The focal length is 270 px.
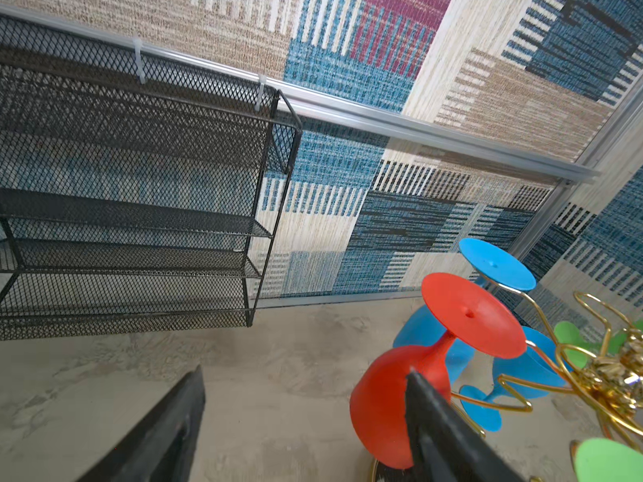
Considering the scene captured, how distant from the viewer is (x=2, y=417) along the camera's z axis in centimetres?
30.4

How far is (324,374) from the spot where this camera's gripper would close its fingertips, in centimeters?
42.4

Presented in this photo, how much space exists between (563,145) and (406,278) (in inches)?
18.11

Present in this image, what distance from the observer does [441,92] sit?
469 millimetres

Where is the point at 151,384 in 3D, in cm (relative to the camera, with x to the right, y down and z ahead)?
(-25.0, 19.5, 38.4)

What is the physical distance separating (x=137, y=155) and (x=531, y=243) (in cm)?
97.8

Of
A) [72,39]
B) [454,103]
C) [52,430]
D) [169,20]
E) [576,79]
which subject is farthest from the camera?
[576,79]

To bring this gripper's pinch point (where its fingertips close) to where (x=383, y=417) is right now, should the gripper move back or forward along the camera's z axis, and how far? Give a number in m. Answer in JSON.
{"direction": "forward", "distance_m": 0.161}

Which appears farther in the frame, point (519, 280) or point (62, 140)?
point (62, 140)

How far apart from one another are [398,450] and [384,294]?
46.4cm

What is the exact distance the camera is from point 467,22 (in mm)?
412

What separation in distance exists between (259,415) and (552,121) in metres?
0.781

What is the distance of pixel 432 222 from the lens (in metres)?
0.671

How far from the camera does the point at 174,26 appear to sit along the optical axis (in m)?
0.294

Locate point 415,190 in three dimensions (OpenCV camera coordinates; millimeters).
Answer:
(198, -102, 592)

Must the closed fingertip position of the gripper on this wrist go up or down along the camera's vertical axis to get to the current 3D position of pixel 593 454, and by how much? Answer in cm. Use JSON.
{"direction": "down", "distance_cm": 5.1}

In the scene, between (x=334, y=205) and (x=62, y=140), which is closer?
(x=62, y=140)

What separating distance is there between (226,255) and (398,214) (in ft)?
1.234

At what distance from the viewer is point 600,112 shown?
637 mm

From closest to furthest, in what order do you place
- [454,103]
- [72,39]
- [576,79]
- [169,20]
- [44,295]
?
[72,39]
[169,20]
[44,295]
[454,103]
[576,79]

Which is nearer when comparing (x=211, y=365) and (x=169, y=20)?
(x=169, y=20)

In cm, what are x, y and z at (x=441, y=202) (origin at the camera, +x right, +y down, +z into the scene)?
(27.4, -8.5, 64.2)

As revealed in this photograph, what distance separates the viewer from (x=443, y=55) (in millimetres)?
429

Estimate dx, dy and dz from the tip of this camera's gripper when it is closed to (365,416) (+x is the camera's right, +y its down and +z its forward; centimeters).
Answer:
(4.9, 10.9, 17.2)

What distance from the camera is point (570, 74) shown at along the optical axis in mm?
545

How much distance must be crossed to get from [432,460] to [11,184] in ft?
1.680

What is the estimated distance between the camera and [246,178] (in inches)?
16.69
